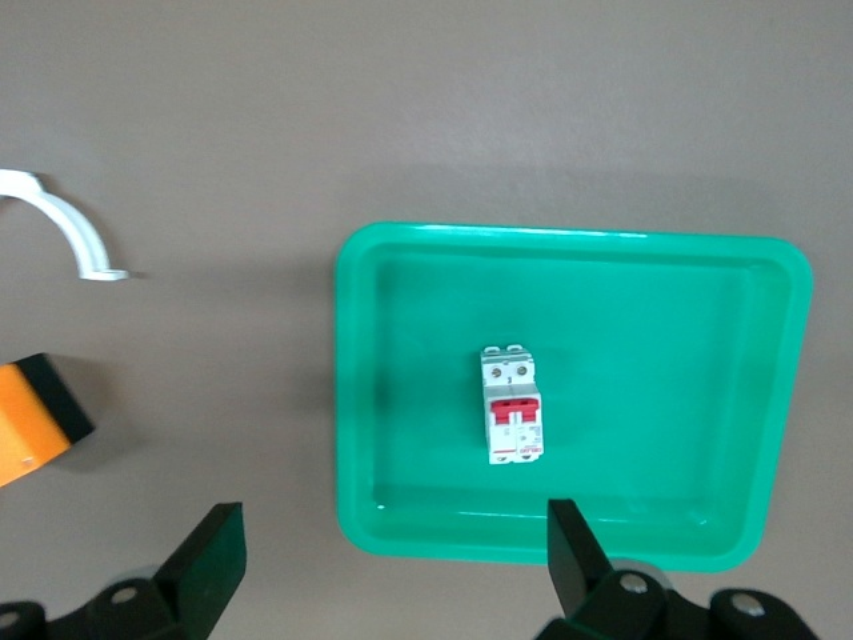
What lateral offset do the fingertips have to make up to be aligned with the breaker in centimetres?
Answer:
6.7 to the right
